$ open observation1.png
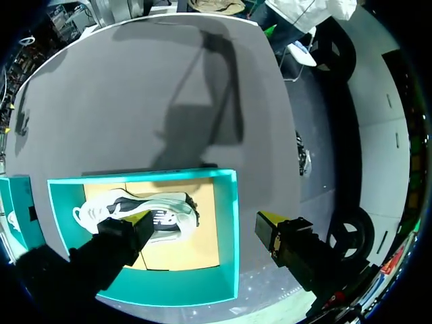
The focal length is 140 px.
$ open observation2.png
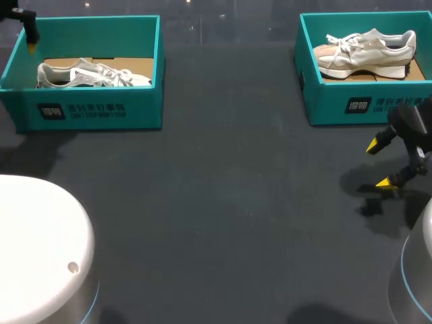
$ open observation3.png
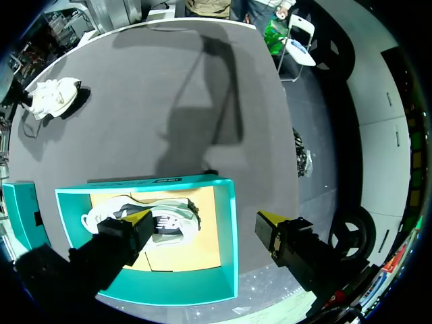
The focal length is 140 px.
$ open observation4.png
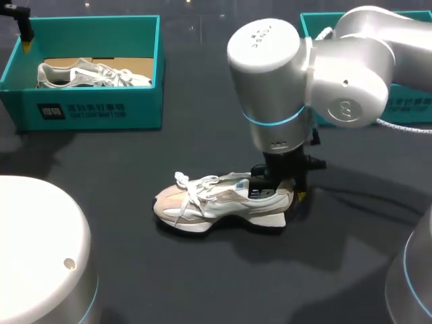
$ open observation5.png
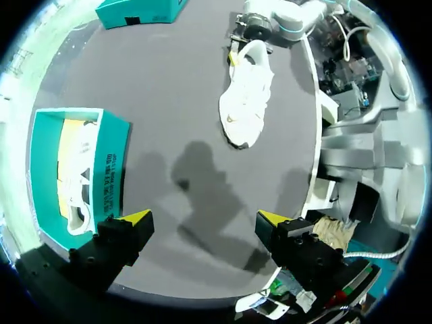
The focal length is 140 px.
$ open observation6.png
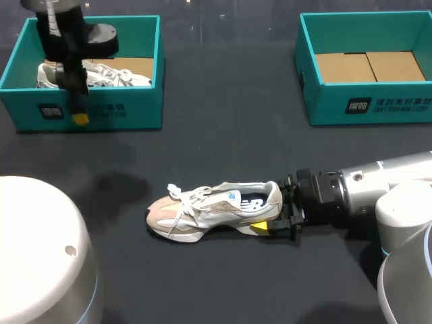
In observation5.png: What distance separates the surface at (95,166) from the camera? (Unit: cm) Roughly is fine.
19 centimeters
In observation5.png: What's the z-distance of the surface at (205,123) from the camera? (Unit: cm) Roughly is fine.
36 centimeters
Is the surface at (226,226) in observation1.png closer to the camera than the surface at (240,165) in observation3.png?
Yep
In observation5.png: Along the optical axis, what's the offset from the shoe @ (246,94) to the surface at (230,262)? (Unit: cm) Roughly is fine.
12 centimeters
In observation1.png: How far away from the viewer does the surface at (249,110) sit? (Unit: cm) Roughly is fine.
37 centimeters
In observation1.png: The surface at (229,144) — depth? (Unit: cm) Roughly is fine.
35 centimeters
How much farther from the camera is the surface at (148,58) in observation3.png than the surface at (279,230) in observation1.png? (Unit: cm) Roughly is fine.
26 centimeters
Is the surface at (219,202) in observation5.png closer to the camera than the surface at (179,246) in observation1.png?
Nope
